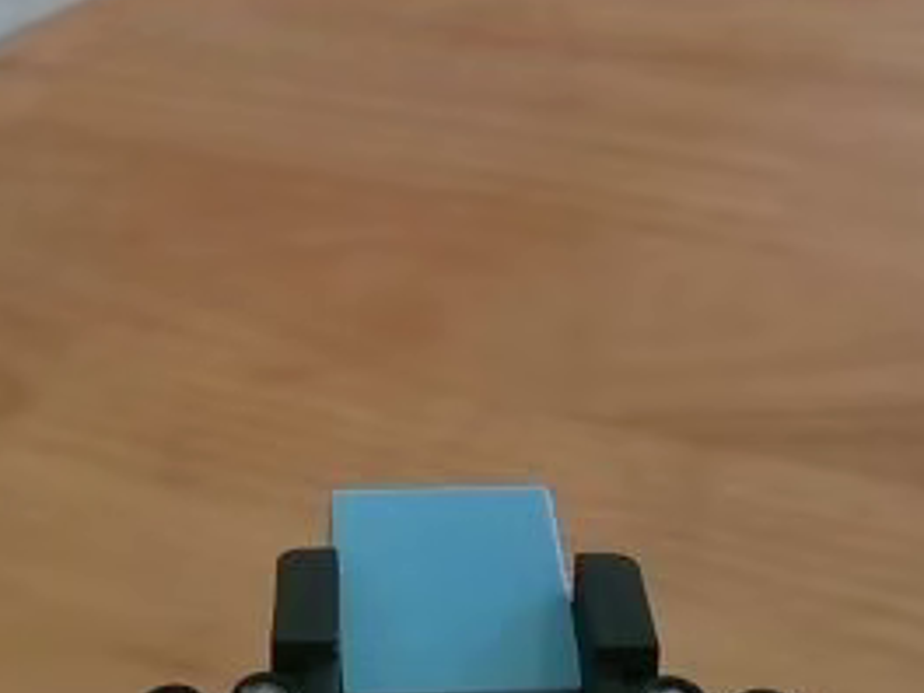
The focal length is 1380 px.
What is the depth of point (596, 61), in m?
0.455
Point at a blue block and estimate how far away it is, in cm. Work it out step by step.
Pixel: (453, 572)
Endpoints: (346, 641), (573, 637)
Apparent size = √((573 − 346)² + (641 − 637)²) = 227 px
True size ≈ 2.9 cm
Distance = focal length × true size ÷ apparent size = 1380 × 2.9 ÷ 227 = 17.6 cm
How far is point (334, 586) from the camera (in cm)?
17.4
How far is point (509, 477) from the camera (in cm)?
32.5
